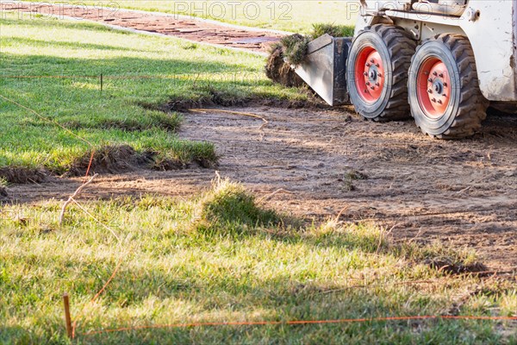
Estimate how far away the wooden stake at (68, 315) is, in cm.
765.6
